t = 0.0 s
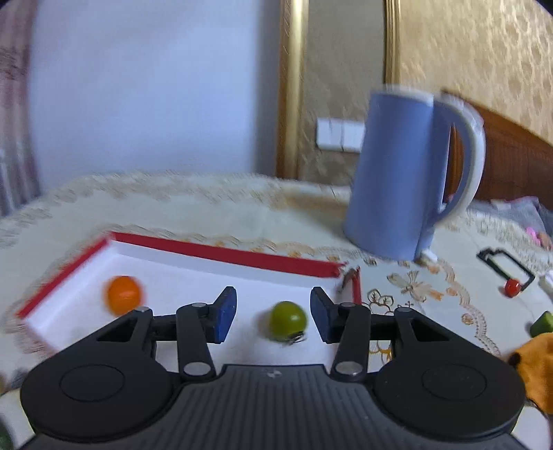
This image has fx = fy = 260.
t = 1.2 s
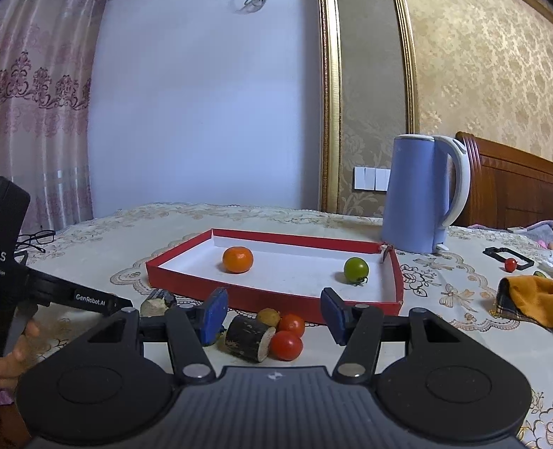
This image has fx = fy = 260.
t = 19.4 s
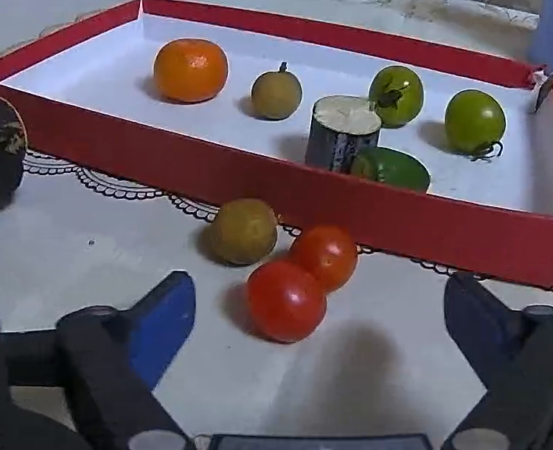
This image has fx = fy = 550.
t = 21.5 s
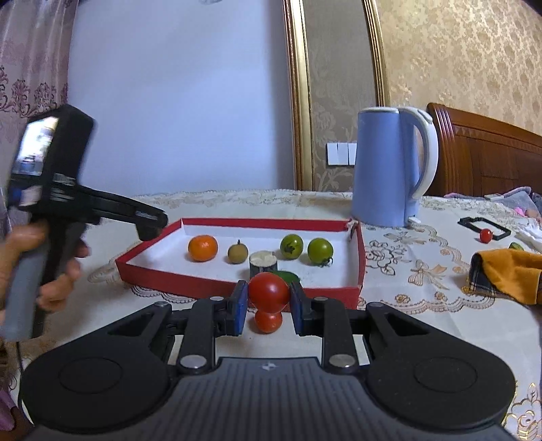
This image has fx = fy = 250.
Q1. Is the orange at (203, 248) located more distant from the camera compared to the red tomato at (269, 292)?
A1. yes

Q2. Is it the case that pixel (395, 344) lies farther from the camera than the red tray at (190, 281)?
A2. no

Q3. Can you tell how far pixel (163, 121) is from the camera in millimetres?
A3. Somewhere near 1032 millimetres.

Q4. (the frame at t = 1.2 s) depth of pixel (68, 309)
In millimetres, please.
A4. 243 millimetres or so.

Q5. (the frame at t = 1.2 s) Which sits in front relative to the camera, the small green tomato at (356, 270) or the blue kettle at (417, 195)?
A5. The small green tomato is in front.

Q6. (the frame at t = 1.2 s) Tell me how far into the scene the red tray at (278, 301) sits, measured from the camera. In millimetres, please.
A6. The camera is 262 millimetres from the red tray at (278, 301).

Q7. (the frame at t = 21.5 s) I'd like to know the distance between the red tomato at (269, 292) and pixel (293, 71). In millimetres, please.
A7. Just about 968 millimetres.

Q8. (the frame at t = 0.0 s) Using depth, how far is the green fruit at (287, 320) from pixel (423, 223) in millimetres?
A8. Close to 233 millimetres.

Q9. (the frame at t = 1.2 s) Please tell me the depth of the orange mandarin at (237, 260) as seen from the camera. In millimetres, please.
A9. 367 millimetres, roughly.

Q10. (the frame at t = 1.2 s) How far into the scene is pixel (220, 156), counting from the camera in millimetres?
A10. Roughly 1114 millimetres.

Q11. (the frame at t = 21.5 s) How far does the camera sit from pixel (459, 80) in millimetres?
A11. 834 millimetres from the camera.

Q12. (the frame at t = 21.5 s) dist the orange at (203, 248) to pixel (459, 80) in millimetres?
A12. It comes to 1386 millimetres.

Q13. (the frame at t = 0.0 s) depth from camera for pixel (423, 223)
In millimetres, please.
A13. 309 millimetres or so.

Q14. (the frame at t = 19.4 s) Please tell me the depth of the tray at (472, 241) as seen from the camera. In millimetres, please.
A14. Somewhere near 207 millimetres.

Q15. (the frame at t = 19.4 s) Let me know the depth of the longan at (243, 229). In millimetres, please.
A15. 206 millimetres.

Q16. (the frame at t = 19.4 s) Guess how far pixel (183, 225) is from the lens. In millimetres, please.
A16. Estimated at 235 millimetres.

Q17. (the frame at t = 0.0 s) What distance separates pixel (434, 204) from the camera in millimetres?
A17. Somewhere near 294 millimetres.

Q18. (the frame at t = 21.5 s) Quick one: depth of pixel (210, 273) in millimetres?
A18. Looks like 331 millimetres.

